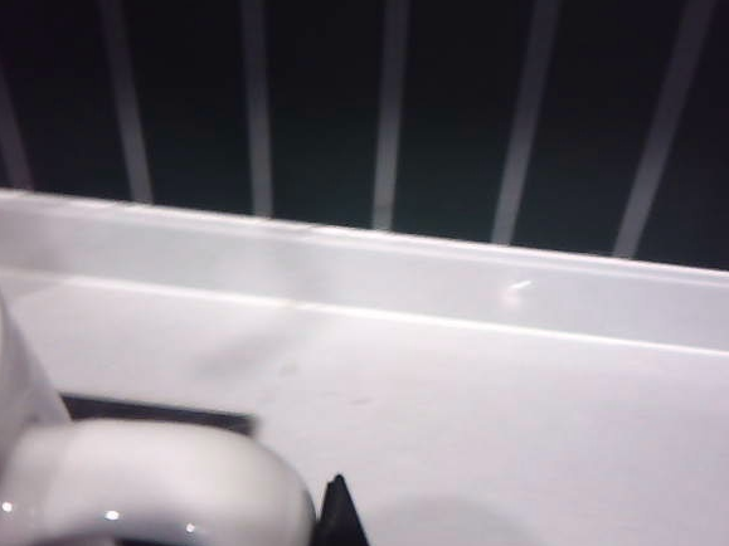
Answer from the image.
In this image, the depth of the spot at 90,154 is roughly 14.3 inches.
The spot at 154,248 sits 15.0 inches from the camera.
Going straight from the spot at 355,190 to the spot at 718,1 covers 8.6 inches.
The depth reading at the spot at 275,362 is 13.5 inches.
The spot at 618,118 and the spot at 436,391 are 7.4 inches apart.
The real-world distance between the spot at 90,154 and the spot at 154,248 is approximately 2.8 inches.
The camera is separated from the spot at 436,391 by 13.2 inches.
